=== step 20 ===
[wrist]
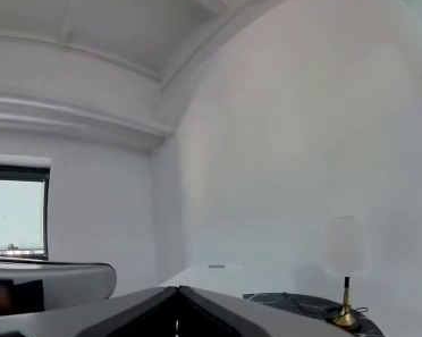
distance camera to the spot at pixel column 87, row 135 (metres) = 1.33
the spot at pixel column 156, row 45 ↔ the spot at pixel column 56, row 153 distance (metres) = 1.72
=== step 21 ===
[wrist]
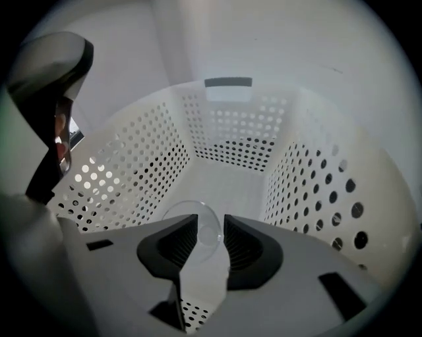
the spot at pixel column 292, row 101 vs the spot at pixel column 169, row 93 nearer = spot at pixel column 292, row 101
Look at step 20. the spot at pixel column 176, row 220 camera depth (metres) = 1.40
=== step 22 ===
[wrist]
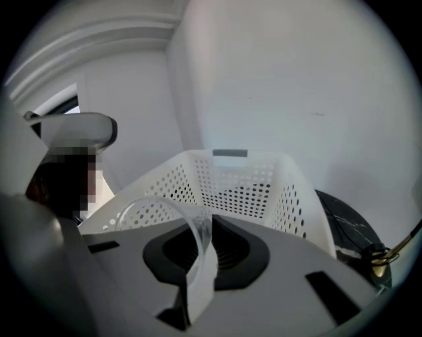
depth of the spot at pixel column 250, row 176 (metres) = 0.21
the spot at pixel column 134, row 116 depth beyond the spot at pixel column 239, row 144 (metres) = 0.26
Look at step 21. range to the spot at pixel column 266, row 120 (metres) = 0.15
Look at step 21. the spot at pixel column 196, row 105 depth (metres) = 0.18
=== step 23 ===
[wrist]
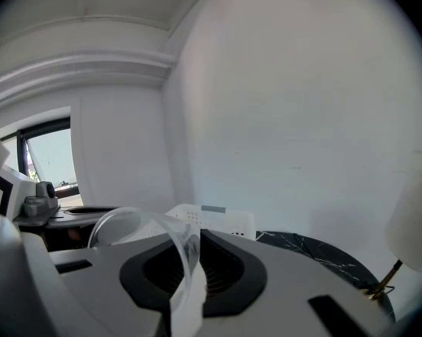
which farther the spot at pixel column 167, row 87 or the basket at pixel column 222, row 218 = spot at pixel column 167, row 87
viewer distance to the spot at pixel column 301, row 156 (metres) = 0.38
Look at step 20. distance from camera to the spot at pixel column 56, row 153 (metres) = 1.16
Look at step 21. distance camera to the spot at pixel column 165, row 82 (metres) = 0.78
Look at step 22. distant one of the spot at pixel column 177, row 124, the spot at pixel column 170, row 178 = spot at pixel column 177, row 124
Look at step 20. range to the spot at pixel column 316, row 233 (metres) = 0.72
